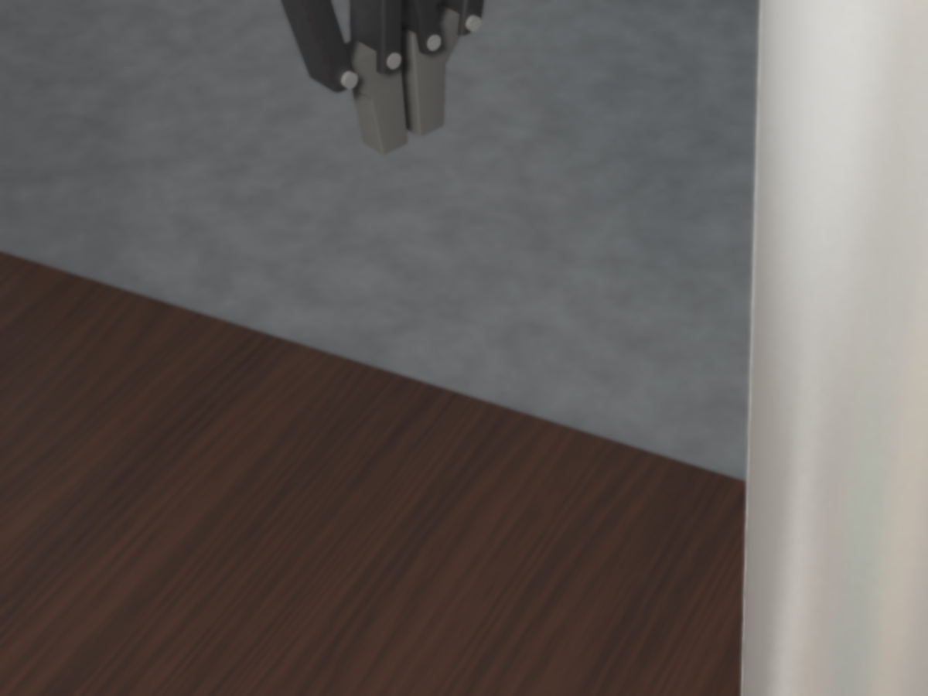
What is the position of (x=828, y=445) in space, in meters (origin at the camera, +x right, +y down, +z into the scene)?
(0.032, 0.008, 0.135)

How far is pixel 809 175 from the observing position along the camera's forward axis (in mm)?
125

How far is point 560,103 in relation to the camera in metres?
2.557

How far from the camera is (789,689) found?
0.152 metres

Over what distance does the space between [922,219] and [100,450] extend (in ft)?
2.208

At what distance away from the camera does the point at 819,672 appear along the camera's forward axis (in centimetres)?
14.7

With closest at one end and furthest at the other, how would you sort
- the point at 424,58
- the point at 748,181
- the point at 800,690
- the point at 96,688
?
the point at 800,690 → the point at 424,58 → the point at 96,688 → the point at 748,181

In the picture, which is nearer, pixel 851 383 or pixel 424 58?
pixel 851 383

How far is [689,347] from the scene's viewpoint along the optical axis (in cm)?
203.3

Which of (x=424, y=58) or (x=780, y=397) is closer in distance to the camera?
(x=780, y=397)

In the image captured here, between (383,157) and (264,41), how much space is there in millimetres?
475

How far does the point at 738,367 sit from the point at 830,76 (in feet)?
6.252

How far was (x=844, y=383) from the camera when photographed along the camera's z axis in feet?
0.429

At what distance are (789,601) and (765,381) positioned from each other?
2.2 cm

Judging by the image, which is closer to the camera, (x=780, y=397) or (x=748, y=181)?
(x=780, y=397)

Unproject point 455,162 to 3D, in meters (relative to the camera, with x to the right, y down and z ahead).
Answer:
(-0.014, -0.292, 2.422)

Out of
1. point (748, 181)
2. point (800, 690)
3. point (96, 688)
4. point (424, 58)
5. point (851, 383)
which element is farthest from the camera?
point (748, 181)

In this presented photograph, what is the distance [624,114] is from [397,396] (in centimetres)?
181.1

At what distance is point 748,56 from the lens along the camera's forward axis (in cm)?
266.3

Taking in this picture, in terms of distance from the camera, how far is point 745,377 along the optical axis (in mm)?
1980

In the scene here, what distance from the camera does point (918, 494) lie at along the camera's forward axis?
131 millimetres

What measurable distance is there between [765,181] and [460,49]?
103.79 inches

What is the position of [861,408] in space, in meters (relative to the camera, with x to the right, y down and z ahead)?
(0.034, 0.005, 0.130)
